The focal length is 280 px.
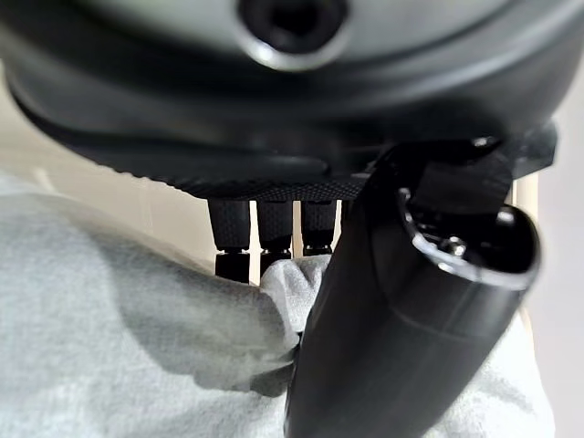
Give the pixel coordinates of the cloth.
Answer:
[138, 347]

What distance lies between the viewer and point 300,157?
72 millimetres

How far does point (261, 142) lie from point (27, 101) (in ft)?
0.18

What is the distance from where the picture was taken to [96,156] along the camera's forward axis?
7.2 centimetres

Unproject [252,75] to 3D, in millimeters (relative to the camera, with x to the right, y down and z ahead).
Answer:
(-11, -31, 56)

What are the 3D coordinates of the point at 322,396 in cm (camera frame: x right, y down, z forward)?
(0.6, 5.9, 9.8)

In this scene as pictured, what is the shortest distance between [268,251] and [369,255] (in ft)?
0.24

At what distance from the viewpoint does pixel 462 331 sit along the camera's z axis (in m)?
0.07

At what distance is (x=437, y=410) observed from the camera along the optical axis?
88 mm

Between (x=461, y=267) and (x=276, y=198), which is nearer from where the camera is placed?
(x=461, y=267)

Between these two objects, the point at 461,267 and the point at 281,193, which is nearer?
the point at 461,267

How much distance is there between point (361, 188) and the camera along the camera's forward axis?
0.08 metres

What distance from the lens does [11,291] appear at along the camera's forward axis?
0.320 ft

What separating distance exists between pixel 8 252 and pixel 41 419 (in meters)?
0.06

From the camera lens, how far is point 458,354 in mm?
74

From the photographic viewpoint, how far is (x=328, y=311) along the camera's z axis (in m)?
0.09

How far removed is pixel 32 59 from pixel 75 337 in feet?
0.31
